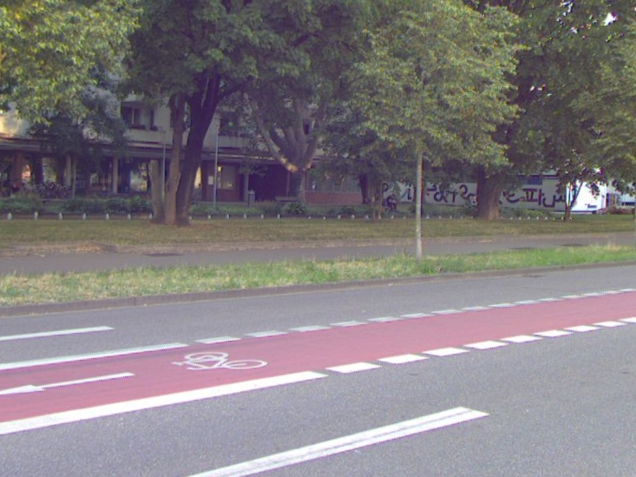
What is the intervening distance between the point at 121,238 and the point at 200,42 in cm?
498

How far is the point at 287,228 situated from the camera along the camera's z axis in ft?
79.3

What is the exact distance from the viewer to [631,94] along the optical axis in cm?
2950

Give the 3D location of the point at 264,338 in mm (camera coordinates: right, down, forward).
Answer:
(-596, 1024, 9225)

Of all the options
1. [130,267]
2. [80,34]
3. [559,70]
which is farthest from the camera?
[559,70]

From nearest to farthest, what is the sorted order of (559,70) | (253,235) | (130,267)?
(130,267), (253,235), (559,70)

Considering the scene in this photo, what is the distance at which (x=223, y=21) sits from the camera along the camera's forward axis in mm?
17023

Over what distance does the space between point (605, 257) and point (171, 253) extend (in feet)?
36.4

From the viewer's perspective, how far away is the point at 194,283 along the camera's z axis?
534 inches

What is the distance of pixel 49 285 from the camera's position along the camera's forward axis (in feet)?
41.1

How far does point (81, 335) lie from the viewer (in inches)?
364

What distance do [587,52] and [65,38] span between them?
22.6m

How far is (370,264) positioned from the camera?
59.9ft

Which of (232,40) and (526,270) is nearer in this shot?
(232,40)

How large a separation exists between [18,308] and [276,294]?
13.9 feet

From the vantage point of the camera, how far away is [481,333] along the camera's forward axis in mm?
9871

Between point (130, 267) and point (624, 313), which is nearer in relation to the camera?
point (624, 313)

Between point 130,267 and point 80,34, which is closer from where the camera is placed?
point 80,34

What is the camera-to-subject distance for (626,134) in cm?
2658

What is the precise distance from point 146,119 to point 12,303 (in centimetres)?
5367

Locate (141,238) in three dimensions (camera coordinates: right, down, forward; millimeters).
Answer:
(-4150, 1, 19889)

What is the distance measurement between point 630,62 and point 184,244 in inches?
696

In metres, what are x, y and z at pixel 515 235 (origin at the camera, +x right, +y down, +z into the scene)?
(6.52, -0.13, 29.75)
